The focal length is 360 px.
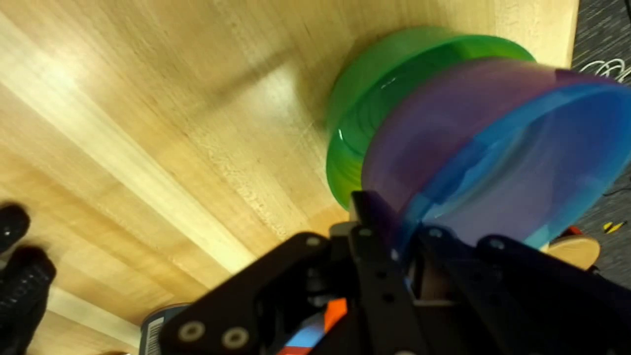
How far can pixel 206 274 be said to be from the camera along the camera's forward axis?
0.301 metres

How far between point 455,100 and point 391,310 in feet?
0.288

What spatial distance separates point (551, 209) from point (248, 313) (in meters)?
0.175

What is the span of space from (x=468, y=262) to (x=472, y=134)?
1.67 inches

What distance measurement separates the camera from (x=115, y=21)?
164 millimetres

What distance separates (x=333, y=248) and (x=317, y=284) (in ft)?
0.044

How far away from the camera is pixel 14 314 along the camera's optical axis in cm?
22.7

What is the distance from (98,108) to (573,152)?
239mm

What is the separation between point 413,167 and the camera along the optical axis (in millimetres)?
133

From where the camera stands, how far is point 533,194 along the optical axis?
0.196 metres

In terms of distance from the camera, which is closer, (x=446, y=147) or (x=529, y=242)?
(x=446, y=147)

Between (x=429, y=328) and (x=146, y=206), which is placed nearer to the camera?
(x=429, y=328)

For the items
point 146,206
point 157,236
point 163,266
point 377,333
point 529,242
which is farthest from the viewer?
point 163,266

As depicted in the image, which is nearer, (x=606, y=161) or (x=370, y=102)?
(x=606, y=161)

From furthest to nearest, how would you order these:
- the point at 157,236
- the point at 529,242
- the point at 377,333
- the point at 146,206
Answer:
the point at 157,236
the point at 146,206
the point at 529,242
the point at 377,333

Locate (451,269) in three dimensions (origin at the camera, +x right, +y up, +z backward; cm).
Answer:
(3.7, -2.5, -9.9)

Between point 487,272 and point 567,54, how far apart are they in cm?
20.5

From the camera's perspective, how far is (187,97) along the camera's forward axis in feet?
0.637

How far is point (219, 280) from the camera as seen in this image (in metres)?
0.310

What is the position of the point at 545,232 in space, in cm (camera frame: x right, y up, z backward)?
(12.3, -2.9, -19.4)

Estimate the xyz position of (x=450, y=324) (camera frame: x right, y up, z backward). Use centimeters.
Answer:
(3.2, -3.5, -8.7)

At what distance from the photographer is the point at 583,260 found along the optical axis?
1.270 meters

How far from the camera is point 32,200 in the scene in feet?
0.709
